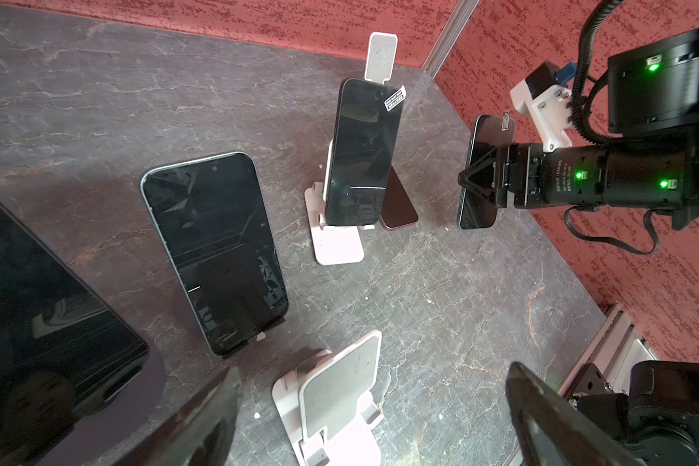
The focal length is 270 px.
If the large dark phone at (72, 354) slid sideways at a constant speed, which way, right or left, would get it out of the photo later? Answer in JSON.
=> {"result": "right"}
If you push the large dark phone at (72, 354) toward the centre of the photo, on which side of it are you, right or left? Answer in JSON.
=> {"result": "left"}
